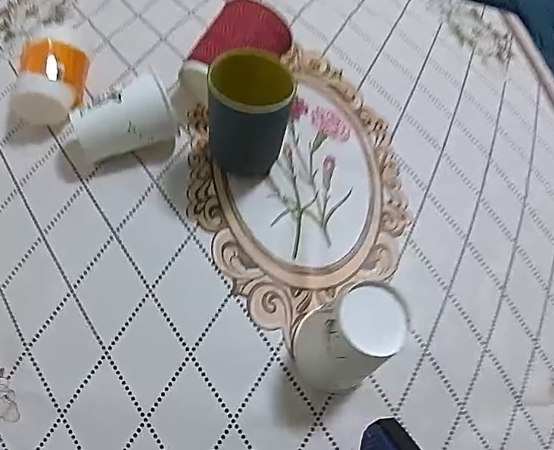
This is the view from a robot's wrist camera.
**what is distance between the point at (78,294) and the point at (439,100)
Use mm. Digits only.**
464

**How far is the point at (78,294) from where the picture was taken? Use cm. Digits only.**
36.3

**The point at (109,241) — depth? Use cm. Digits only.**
39.0

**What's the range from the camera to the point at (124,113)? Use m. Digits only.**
0.389

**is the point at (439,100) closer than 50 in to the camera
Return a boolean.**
True

